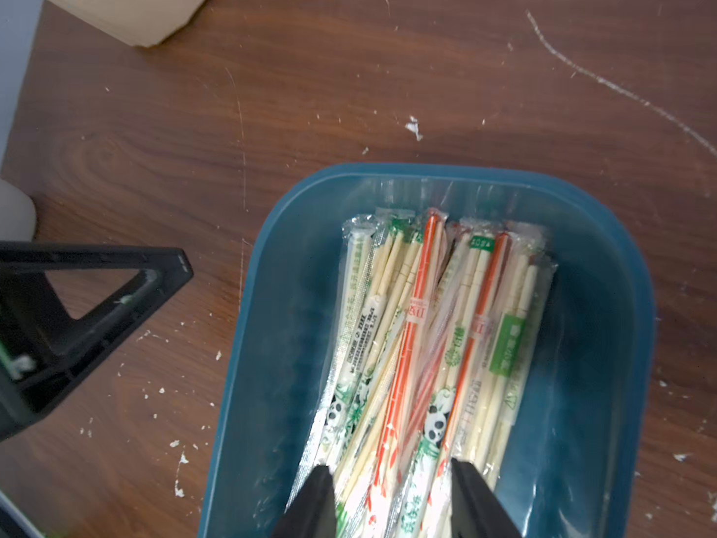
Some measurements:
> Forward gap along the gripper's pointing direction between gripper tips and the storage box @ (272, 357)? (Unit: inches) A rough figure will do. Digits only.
3
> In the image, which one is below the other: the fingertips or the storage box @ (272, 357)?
the fingertips
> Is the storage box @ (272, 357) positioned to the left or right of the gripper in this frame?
left
